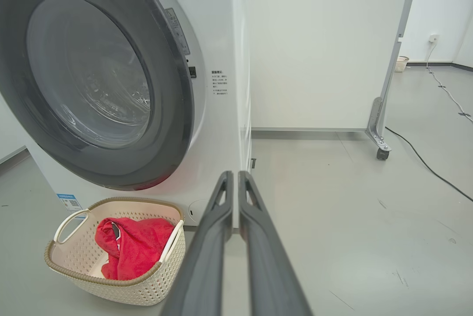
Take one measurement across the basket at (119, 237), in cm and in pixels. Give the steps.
Actual size ≈ 23.3 cm
Opposite edges: (100, 296), (132, 198)
Size in the image = sqrt((132 - 100)^2 + (296 - 198)^2) = 103 px
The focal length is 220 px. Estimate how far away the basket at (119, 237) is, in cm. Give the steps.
Depth = focal length * actual size / size in the image = 220 * 23.3 / 103 = 49.8 cm
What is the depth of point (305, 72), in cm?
90.3
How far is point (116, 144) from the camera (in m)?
0.494
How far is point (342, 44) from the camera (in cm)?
81.8
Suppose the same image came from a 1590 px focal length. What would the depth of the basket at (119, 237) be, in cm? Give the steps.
Depth = focal length * actual size / size in the image = 1590 * 23.3 / 103 = 359.7 cm
